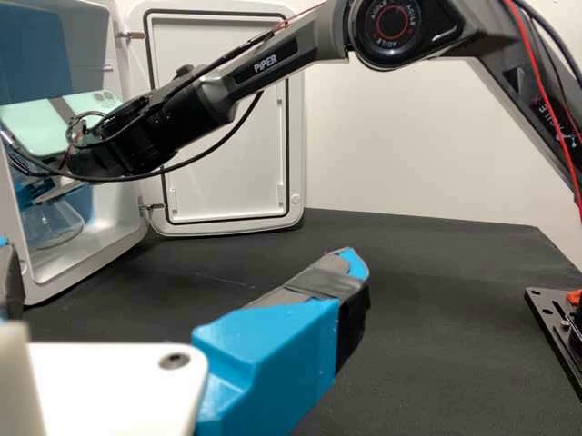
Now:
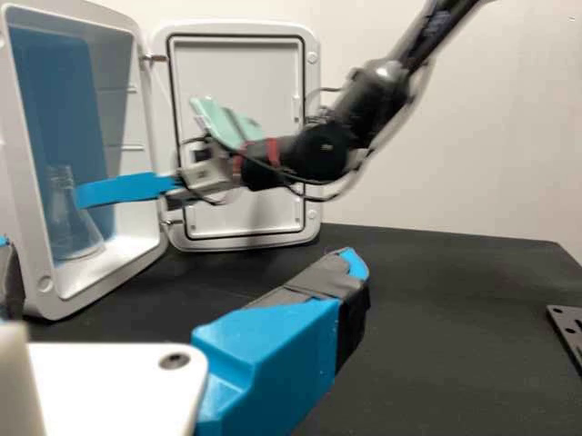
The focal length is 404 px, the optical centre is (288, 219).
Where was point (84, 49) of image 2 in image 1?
[56, 23]
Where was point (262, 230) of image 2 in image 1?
[246, 214]
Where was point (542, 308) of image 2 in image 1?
[521, 290]
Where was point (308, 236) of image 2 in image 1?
[292, 220]
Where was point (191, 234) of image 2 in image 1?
[172, 219]
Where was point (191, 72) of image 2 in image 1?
[170, 50]
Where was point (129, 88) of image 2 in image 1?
[105, 66]
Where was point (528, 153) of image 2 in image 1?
[510, 138]
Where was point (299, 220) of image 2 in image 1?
[283, 204]
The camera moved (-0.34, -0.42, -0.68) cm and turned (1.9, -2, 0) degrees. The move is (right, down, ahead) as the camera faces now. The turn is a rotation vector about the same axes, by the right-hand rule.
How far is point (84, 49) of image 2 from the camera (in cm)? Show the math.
Match in image 1: (56, 23)
Lens distortion: small
Corrected for the turn = (56, 23) rotated by (-1.9, 2, 0) degrees = (78, 43)
Shift in x = 78 - 84 = -6 px, too small to triangulate
Depth ≈ 59.9 cm
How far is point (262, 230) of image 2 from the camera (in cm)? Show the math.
Match in image 1: (246, 214)
Lens distortion: small
Corrected for the turn = (246, 214) rotated by (-1.9, 2, 0) degrees = (260, 227)
Shift in y = 227 - 230 = -3 px, too small to triangulate
Depth ≈ 70.8 cm
